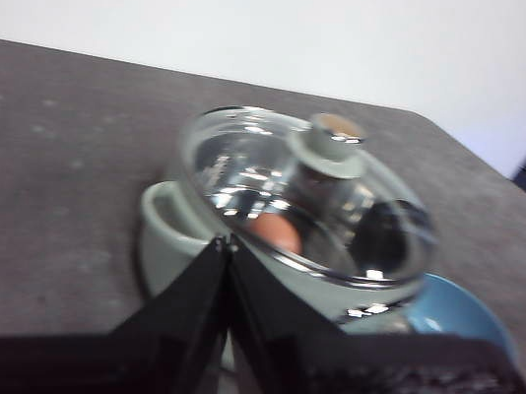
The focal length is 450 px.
depth of the steamer at 199,235
a) 625 millimeters
b) 160 millimeters
c) 317 millimeters
Answer: c) 317 millimeters
Where does the brown egg at 277,231 sit laterally compared with the fingertips?
a) 47 millimeters right
b) 47 millimeters left
Answer: a) 47 millimeters right
Is the steamer at 199,235 leftward or rightward of the gripper?
a) right
b) left
Answer: b) left
Along the approach direction, how far is the brown egg at 277,231 past the fingertips?
a) 244 millimeters
b) 63 millimeters
c) 124 millimeters
Answer: a) 244 millimeters
